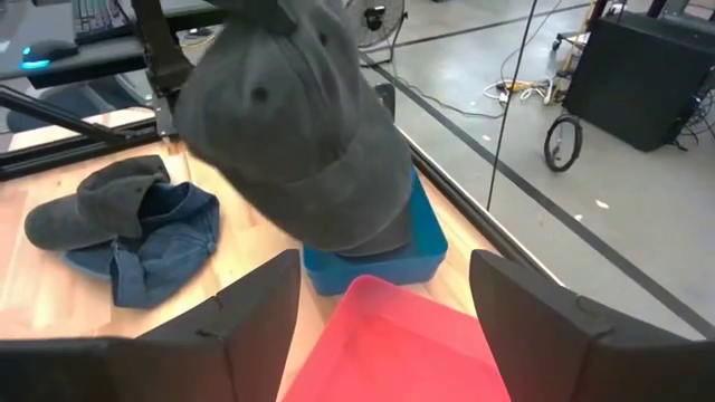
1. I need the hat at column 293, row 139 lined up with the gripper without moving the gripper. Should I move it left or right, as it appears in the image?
right
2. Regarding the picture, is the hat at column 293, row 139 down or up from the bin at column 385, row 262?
up
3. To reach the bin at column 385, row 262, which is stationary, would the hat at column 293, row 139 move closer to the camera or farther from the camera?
farther
